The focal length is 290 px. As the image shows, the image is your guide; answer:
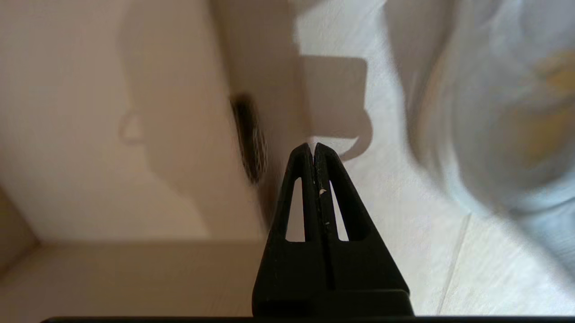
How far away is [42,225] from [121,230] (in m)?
0.10

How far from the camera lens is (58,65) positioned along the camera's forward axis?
202 millimetres

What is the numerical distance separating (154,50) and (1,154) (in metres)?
0.20

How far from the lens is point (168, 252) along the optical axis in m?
0.27

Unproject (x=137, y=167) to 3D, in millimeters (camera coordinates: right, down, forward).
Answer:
(-127, 4, 240)

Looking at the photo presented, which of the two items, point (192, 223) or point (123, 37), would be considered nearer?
point (123, 37)

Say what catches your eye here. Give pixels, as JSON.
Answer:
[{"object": "blurred shoe", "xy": [493, 112]}]

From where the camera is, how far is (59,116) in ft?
0.74

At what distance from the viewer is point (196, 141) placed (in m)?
0.22

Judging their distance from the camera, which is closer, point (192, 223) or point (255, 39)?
point (255, 39)

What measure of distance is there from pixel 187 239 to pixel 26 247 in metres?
0.18

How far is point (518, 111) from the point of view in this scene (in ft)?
0.61

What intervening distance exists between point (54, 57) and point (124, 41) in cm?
6.0

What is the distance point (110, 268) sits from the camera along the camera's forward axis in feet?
0.84

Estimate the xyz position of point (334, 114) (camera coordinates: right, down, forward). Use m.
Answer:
(0.033, -0.035, 0.207)

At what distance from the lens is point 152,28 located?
178 mm

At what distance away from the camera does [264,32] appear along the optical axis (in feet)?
0.57
